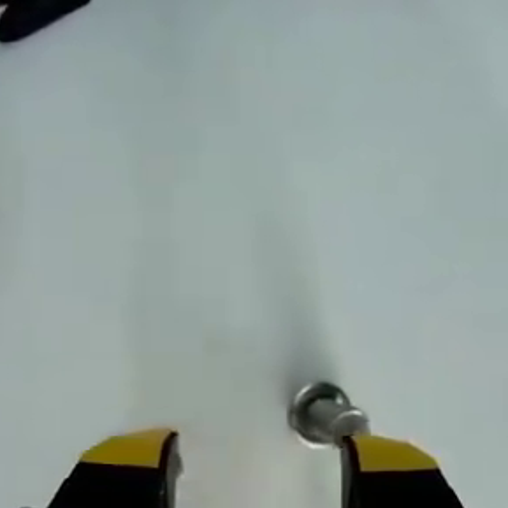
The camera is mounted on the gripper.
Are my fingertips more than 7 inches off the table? No
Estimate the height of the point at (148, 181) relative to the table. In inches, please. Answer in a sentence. It's 0.0 inches up.
